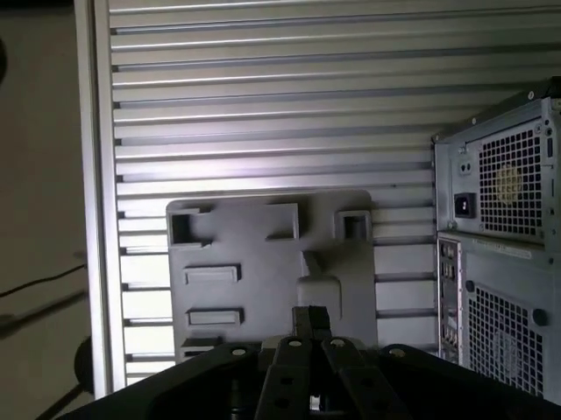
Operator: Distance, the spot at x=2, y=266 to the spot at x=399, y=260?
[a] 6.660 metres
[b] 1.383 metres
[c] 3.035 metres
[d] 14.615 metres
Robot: b
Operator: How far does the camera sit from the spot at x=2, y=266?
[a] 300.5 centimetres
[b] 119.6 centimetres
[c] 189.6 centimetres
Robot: b
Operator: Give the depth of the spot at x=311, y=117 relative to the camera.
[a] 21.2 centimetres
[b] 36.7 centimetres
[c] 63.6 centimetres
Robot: b
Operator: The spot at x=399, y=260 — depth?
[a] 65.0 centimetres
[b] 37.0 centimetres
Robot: b
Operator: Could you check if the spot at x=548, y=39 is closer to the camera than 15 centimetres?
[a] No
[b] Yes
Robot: a
